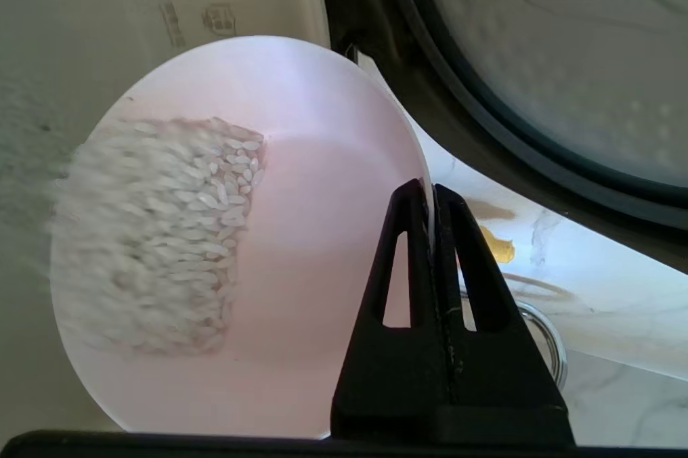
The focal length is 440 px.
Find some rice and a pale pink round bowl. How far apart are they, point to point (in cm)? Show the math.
Rice: pixel (154, 205), depth ≈ 16.6 cm
Pale pink round bowl: pixel (271, 83), depth ≈ 16.0 cm
Difference across the image ≈ 6.4 cm
Depth difference = 16.6 - 16.0 = 0.6 cm
Distance = √(difference across the image² + depth difference²) = √(6.4² + 0.6²) = 6.4 cm
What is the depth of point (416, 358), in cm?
7.8
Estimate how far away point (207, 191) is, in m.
0.17
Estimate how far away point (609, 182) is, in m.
0.19
